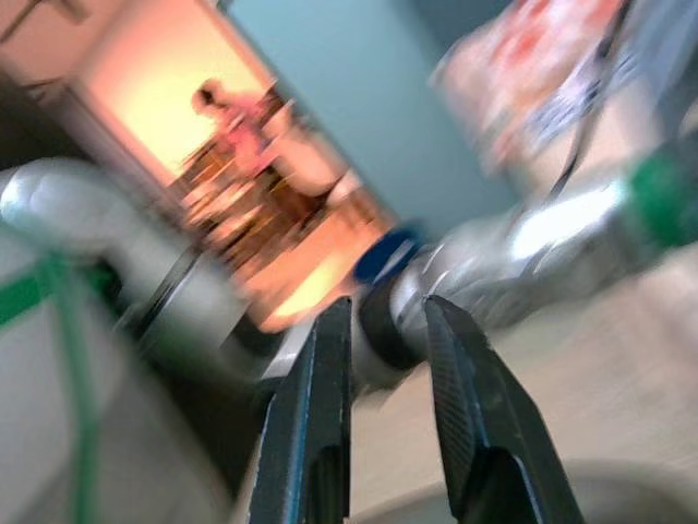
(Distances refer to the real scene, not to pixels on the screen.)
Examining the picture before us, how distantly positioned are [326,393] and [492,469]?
0.028m

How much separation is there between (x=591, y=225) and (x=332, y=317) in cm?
17.4

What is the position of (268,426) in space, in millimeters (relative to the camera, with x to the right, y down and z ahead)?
(-13, 28, 74)

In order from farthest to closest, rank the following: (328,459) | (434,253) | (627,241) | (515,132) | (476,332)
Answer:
(515,132) → (434,253) → (627,241) → (476,332) → (328,459)

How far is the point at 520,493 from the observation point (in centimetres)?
6.2

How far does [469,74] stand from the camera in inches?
43.02

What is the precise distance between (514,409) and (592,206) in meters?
0.180

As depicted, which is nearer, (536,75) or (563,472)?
(563,472)

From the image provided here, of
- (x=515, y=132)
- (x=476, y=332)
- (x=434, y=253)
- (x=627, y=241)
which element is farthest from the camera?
(x=515, y=132)

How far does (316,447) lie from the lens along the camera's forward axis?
0.214 feet

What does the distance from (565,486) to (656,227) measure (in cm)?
18.3

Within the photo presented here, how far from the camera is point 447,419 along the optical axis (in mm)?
84

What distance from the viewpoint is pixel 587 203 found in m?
0.219

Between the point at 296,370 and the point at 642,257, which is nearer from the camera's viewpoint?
the point at 296,370

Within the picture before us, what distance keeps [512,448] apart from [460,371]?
17 mm

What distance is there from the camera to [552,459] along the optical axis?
0.223 ft

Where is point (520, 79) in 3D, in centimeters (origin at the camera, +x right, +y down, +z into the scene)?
(40.1, -41.3, 101.9)

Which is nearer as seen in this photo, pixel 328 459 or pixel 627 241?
pixel 328 459

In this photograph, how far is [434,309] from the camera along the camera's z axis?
4.07 inches

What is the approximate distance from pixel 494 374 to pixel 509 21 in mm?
1170

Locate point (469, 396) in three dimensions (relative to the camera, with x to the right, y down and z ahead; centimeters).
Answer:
(2.0, 2.3, 7.4)

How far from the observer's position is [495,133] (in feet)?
3.400

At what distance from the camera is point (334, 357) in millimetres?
82
